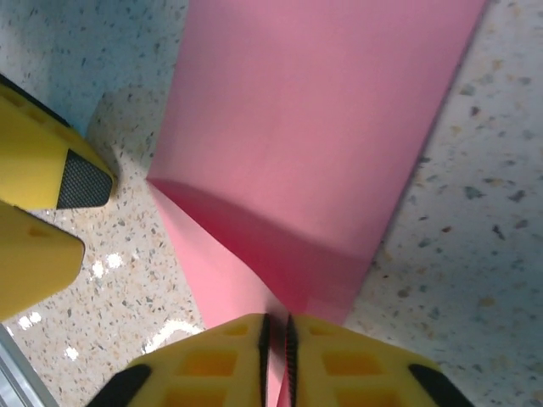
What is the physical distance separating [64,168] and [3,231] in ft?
0.213

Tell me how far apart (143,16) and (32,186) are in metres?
0.084

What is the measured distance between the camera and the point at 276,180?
113 mm

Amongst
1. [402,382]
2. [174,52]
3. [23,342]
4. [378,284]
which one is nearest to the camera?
[402,382]

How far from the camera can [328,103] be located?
10.3cm

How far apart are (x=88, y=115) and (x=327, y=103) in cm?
11.8

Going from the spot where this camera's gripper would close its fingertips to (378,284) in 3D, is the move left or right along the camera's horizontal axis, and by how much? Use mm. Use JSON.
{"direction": "right", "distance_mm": 31}

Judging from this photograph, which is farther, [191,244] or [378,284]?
[191,244]

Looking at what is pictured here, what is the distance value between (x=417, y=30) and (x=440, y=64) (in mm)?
11

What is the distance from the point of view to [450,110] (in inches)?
3.46

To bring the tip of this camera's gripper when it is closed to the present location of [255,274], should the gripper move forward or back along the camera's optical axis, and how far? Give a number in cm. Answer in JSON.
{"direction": "forward", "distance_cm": 2.6}

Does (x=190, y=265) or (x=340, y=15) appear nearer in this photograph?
(x=340, y=15)

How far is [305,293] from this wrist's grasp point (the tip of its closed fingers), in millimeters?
22

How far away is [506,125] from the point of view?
8.3cm

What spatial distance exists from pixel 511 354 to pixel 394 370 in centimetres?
5.0

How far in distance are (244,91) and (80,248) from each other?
74 mm

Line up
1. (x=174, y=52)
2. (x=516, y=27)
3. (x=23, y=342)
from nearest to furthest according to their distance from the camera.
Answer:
1. (x=516, y=27)
2. (x=174, y=52)
3. (x=23, y=342)

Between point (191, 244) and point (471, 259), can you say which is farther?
point (191, 244)

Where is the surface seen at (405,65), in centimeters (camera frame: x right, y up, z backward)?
(3.7, 3.9, -9.2)

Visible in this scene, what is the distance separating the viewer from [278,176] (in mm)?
113

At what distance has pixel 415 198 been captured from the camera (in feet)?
0.310

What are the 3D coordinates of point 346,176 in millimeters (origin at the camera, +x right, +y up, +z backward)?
(23, 9, -102)

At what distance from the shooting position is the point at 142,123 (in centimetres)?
14.0

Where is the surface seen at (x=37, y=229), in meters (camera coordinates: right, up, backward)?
(-0.065, -0.006, -0.091)

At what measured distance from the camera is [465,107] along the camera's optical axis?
8.6 centimetres

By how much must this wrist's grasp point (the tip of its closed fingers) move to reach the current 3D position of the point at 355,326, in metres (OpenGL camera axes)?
(0.026, -0.004, -0.014)

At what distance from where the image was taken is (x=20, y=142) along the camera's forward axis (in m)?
0.128
